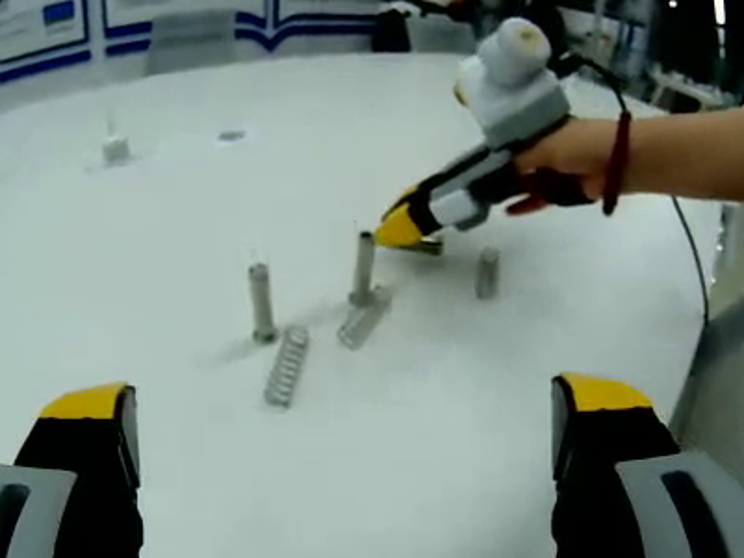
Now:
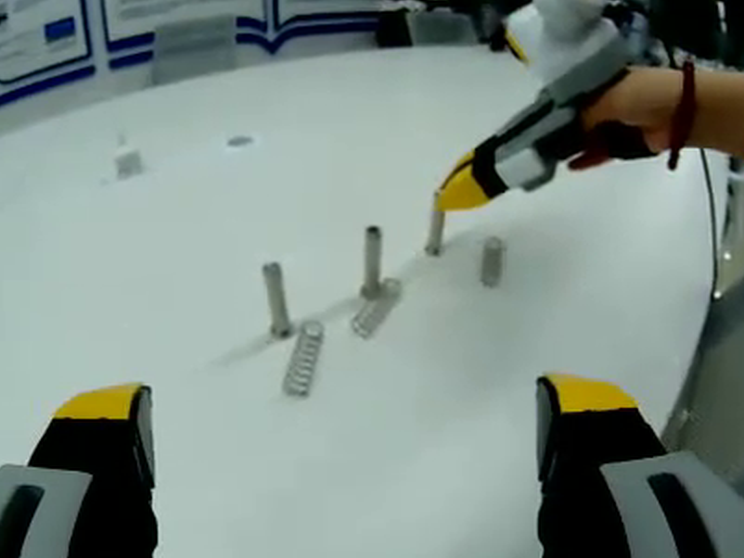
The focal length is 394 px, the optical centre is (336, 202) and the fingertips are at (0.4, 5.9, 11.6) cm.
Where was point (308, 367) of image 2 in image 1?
[291, 375]
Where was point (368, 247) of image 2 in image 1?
[360, 252]
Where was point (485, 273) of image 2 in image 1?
[479, 285]
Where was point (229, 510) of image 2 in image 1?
[209, 519]
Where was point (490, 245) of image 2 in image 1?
[486, 256]
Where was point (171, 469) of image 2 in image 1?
[152, 472]
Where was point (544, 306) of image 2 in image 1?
[536, 323]
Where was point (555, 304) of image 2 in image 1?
[548, 322]
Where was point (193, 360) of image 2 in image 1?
[177, 360]
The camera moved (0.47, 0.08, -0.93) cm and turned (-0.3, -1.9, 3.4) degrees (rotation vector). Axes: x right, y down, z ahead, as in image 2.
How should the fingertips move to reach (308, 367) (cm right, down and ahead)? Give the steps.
In image 1: (291, 375)
Lens distortion: small
With the camera's turn undone = (291, 375) rotated by (0.3, 1.9, -3.4) degrees = (314, 374)
Parallax in y = 374 − 367 = 7 px, too small to triangulate
Estimated depth ≈ 23.7 cm
Right of the camera ≈ -1.8 cm
Down from the camera ≈ 10.7 cm
Offset = (right, down, depth) − fingertips = (-1.8, 10.7, 23.7) − (0.4, 5.9, 11.6) = (-2.2, 4.8, 12.1) cm
Between the fingers? no
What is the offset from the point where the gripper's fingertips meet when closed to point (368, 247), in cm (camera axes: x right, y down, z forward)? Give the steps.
In image 1: (360, 252)
Lens distortion: small
With the camera's turn undone = (360, 252) rotated by (0.3, 1.9, -3.4) degrees = (376, 248)
Parallax in x = 376 − 368 = 8 px, too small to triangulate
Estimated depth ≈ 27.1 cm
Right of the camera = (x − centre x) × depth ÷ focal length = (368 − 336) × 27.1 ÷ 394 = 2.2 cm
Down from the camera = (y − centre y) × depth ÷ focal length = (247 − 202) × 27.1 ÷ 394 = 3.1 cm
Offset = (right, down, depth) − fingertips = (2.2, 3.1, 27.1) − (0.4, 5.9, 11.6) = (1.8, -2.8, 15.5) cm
Between the fingers? no
